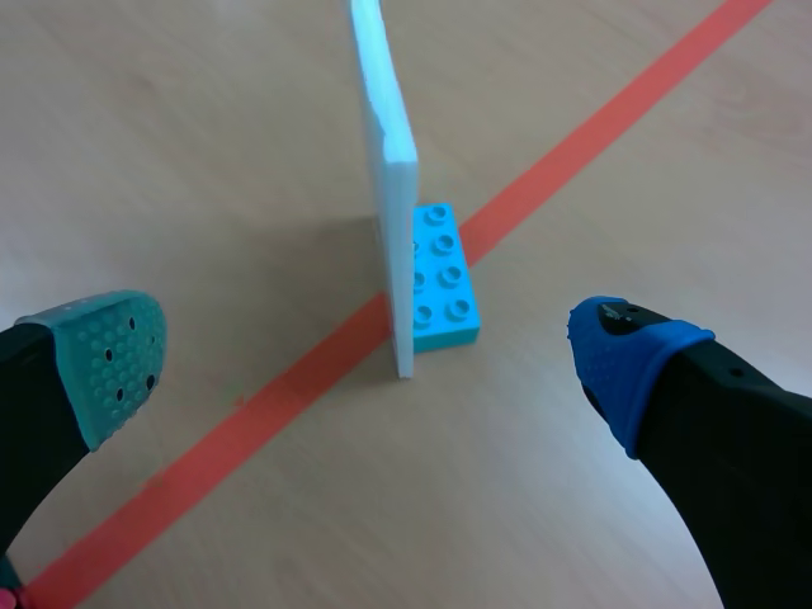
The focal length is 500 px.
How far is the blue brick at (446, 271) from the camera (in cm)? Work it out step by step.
Real span ≈ 6.5 cm
Endpoints: (446, 204), (446, 347)
Span in pixels = 347 - 204 = 143 px
Depth = focal length · real span / span in pixels = 500 · 6.5 / 143 = 22.7 cm
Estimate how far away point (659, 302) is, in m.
0.23
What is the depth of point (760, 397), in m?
0.07
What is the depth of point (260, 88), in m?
0.30
